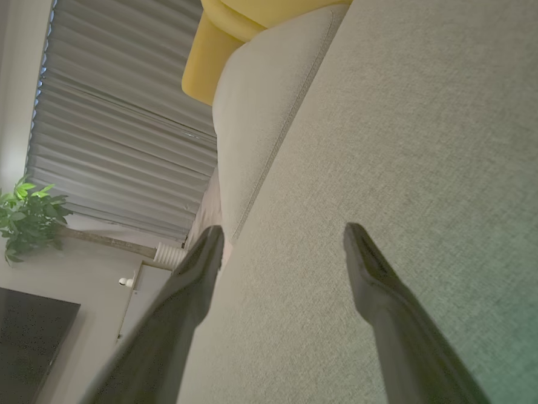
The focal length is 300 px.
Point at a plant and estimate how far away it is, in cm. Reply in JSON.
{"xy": [27, 220], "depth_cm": 285.1}
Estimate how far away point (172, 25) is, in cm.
307.4
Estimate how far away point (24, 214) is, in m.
2.790
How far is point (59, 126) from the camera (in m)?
3.301
